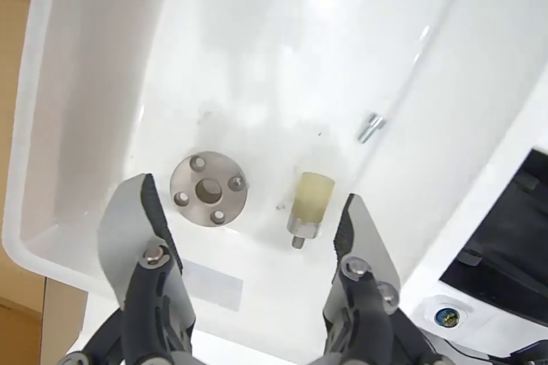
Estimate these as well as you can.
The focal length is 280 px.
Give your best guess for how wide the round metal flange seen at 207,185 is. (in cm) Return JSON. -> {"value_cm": 5.3}
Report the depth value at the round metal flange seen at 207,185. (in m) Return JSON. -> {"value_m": 0.192}
